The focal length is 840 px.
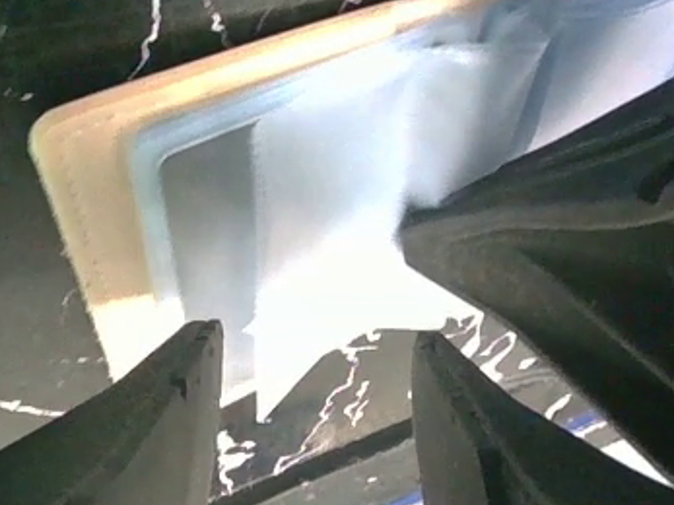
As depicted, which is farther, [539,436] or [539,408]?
[539,408]

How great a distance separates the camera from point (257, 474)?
267mm

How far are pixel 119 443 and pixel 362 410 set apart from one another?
0.587ft

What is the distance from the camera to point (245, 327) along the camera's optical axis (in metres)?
0.178

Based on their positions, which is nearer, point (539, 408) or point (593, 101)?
point (593, 101)

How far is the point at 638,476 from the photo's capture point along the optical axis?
0.083 metres

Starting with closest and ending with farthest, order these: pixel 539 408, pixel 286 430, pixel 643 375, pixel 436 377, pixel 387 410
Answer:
pixel 436 377 → pixel 643 375 → pixel 286 430 → pixel 387 410 → pixel 539 408

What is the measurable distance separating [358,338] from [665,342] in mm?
98

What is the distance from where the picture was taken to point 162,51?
0.400 ft

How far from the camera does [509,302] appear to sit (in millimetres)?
168

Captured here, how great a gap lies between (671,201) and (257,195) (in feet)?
0.228

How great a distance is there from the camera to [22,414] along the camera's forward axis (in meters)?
0.180

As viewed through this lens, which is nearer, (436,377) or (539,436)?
(539,436)

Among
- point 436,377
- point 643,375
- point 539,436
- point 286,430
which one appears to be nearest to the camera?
point 539,436

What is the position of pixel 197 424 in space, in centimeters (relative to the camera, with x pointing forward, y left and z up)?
(12.0, 2.0, -2.4)

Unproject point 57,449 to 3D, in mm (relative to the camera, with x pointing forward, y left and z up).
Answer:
(88, 30, -21)

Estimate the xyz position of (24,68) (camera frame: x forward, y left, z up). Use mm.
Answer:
(114, 43, 25)

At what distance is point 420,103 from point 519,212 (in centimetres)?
2.6

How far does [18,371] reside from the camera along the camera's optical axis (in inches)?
6.57

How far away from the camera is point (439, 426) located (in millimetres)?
111

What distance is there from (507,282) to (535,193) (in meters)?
0.025

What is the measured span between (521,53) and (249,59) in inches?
2.00

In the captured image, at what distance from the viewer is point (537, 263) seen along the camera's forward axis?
0.153 metres
